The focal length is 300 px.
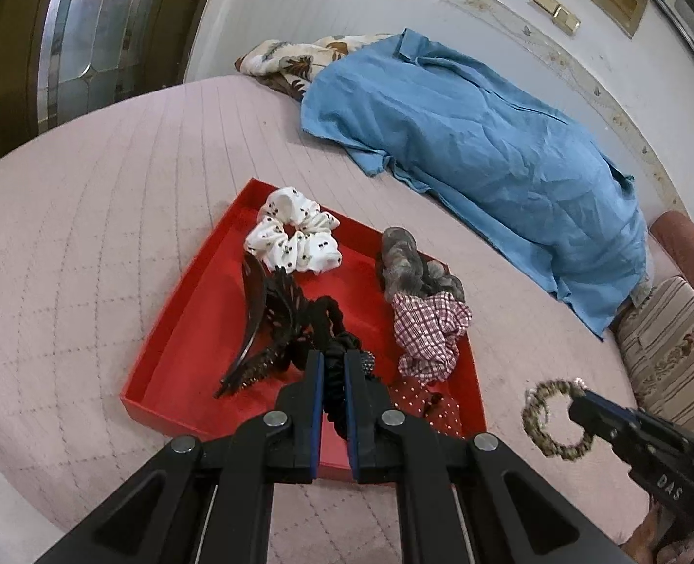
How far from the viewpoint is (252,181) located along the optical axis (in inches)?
10.59

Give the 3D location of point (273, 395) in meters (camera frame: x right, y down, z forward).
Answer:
(-0.046, 0.072, 0.176)

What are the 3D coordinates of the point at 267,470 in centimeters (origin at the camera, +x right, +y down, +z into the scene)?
(-2.0, 4.8, 6.3)

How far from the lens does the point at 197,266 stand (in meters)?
0.19

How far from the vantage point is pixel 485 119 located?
56.5cm

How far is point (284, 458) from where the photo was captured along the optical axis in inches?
2.67

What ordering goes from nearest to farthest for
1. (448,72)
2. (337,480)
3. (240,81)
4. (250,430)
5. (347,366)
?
(250,430) → (347,366) → (337,480) → (240,81) → (448,72)

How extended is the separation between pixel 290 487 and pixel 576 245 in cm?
73.8

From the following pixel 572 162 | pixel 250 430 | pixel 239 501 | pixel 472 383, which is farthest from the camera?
pixel 572 162

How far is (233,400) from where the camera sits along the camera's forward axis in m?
0.16

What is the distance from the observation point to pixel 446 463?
66mm

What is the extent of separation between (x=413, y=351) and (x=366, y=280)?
10.7cm

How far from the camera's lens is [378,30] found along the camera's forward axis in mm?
666

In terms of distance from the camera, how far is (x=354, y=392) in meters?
0.09

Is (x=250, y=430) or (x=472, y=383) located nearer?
(x=250, y=430)

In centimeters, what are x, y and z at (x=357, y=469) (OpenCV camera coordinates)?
(0.3, 4.8, 6.6)

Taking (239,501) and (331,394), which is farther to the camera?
(331,394)

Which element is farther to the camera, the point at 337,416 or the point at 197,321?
the point at 197,321

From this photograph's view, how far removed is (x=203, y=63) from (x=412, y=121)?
879 millimetres

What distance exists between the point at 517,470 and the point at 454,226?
0.53 m

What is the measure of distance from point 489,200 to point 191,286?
587 millimetres

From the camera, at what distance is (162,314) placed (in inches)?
5.66

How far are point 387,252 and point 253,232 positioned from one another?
0.12m
